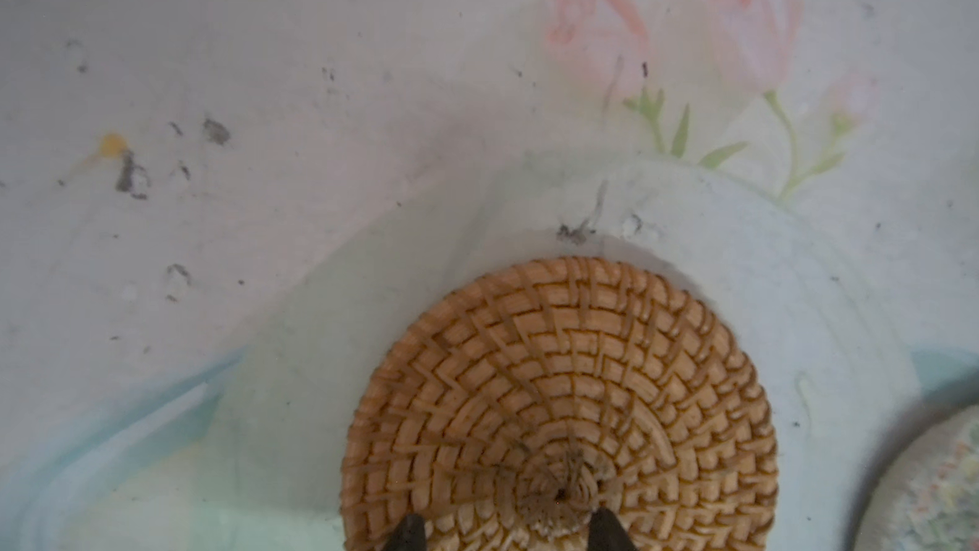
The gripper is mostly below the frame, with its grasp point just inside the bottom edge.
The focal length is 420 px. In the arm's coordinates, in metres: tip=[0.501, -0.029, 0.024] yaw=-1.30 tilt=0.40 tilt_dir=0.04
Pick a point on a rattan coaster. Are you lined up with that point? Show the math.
Rattan coaster: pixel (568, 392)
Going straight down, the gripper lands at: (505, 533)
Offset right in the image ≈ 0.015 m
Offset up in the image ≈ 0.031 m
Image right, in the arm's axes = (cos(yaw), sin(yaw)) = (cos(-1.30), sin(-1.30)) = (0.267, -0.964)
Image up, in the arm's axes = (-sin(yaw), cos(yaw)) = (0.964, 0.267)
Move = offset right · image right + offset up · image up = 0.015 · (0.267, -0.964) + 0.031 · (0.964, 0.267) = (0.034, -0.006) m
Target = tip + move = (0.501, -0.029) + (0.034, -0.006) = (0.535, -0.035) m
Length of the move = √(0.034² + (-0.006)²) = 0.035 m
Lined up (within 0.02 m)? 0.035 ≥ 0.02, so no
